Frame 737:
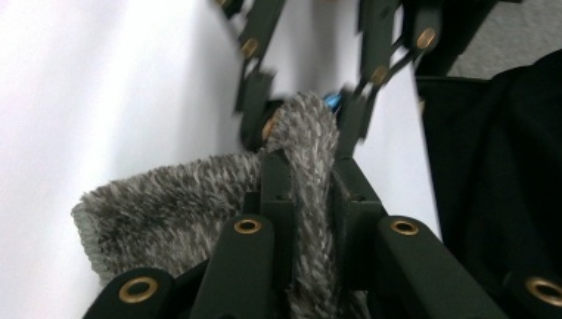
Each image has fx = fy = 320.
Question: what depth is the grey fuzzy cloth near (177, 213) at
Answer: Roughly 3.9 in.

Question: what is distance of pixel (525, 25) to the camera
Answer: 42.2 in from the camera.

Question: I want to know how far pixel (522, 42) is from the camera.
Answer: Approximately 41.3 in.

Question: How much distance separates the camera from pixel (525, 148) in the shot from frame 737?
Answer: That's 10.5 in.

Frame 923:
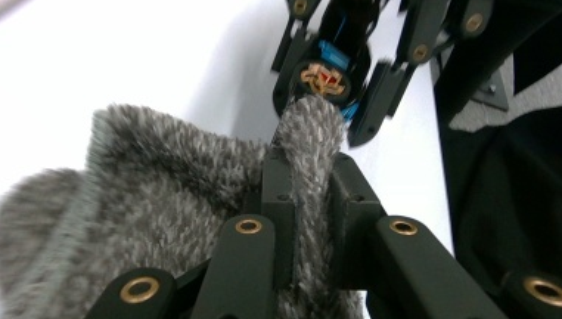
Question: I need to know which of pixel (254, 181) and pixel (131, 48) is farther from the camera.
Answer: Pixel (131, 48).

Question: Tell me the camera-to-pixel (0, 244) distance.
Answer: It's roughly 4.6 in from the lens.

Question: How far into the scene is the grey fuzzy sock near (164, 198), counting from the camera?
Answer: 4.5 in from the camera.

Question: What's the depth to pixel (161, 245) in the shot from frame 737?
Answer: It's about 3.9 in away.

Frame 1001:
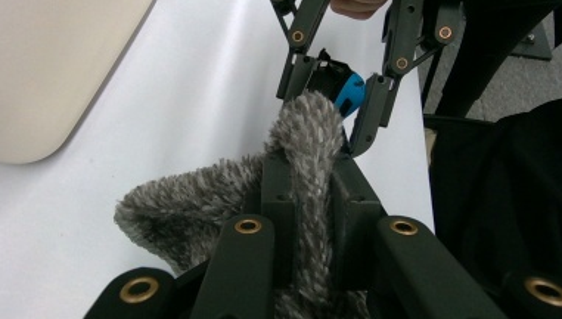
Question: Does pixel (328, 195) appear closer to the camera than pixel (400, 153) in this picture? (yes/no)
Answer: Yes.

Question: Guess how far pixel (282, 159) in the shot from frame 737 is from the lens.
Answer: Roughly 3.7 in from the viewpoint.

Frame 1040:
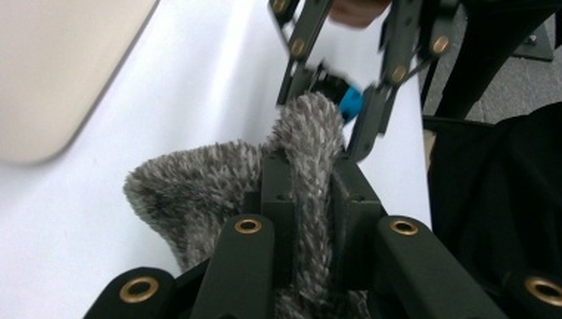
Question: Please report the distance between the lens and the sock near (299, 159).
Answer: Looks like 3.6 in.

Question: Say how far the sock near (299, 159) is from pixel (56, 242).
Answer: 9.3 in or so.

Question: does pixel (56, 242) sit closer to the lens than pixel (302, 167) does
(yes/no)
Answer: No.

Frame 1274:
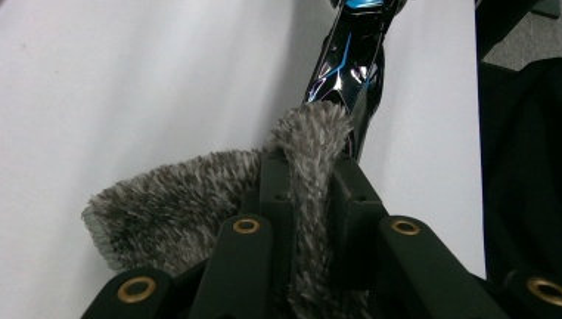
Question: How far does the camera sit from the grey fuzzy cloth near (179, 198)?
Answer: 4.2 in, roughly.

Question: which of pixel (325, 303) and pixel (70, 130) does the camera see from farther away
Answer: The farther one is pixel (70, 130).

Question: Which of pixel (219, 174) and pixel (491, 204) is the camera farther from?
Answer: Pixel (491, 204) lies farther out.

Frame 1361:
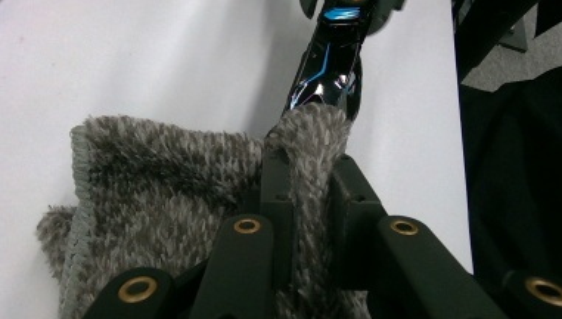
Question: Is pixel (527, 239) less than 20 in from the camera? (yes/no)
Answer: Yes.

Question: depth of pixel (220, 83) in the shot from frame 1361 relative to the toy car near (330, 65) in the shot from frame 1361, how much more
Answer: About 2.5 in further away.

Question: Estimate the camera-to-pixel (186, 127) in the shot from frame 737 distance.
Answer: It's about 7.6 in away.

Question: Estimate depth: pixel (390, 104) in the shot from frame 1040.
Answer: I'd estimate 6.2 in.

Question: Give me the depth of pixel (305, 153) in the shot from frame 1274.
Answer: Its depth is about 3.6 in.

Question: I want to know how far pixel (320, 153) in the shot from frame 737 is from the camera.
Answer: Roughly 3.6 in.

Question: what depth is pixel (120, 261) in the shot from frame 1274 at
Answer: That's 4.5 in.

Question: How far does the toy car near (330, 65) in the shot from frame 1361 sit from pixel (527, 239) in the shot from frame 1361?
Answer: Around 9.6 in.

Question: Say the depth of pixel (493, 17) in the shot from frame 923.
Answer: About 15.0 in.

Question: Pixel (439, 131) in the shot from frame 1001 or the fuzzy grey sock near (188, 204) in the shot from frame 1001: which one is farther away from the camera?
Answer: That's pixel (439, 131) in the shot from frame 1001.

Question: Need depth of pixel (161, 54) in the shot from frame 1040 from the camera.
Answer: Somewhere near 12.4 in.

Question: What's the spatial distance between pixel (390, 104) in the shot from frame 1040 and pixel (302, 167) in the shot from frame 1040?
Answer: They're about 3.5 in apart.

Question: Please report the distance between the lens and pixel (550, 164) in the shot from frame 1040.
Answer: That's 12.9 in.

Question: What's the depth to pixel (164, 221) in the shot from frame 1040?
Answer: It's about 4.3 in away.

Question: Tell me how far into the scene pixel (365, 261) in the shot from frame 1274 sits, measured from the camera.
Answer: Depth: 3.1 in.

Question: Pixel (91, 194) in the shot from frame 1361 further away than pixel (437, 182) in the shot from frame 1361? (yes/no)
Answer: No.

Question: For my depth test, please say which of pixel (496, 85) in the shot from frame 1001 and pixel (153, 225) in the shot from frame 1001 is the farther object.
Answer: Pixel (496, 85) in the shot from frame 1001, I'd say.

